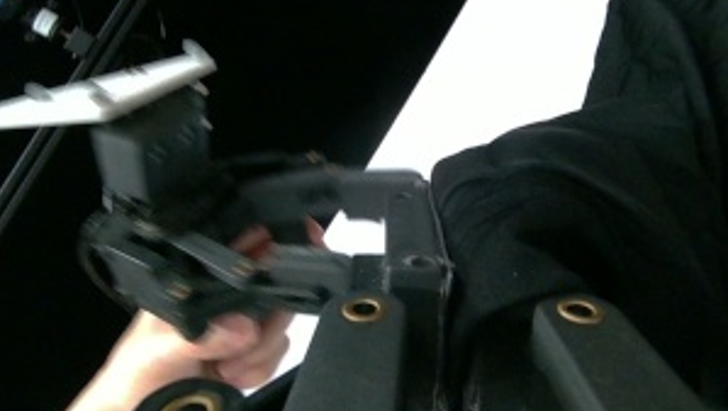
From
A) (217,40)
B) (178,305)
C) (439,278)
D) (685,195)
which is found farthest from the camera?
(217,40)

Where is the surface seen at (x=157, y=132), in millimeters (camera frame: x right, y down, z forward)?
(-82, -29, 213)

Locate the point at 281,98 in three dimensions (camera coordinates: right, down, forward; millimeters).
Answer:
(-174, -227, 1119)

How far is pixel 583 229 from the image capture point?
0.125 meters

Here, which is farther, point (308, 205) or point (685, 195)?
point (308, 205)

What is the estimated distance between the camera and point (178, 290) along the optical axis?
0.208 m

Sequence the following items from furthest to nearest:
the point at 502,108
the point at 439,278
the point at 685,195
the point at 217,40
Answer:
the point at 217,40
the point at 502,108
the point at 685,195
the point at 439,278

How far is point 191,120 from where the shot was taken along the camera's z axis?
0.226 meters

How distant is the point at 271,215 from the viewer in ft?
0.795

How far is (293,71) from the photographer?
1.112 m

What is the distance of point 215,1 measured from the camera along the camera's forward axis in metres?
1.024

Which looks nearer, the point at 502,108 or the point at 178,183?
the point at 178,183

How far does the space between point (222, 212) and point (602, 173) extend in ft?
0.509

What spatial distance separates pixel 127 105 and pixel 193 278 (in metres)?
0.071

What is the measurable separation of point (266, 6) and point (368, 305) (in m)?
1.087

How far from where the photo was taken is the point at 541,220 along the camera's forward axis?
0.122 m

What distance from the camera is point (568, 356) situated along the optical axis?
0.063 m

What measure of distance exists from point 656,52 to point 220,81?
3.094 ft

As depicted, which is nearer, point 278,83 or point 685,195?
point 685,195

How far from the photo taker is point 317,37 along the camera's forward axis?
1.109 metres

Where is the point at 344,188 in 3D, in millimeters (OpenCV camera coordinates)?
(-8, -7, 224)

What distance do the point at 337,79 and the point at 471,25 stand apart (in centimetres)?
69.3

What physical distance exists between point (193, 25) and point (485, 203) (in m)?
1.020
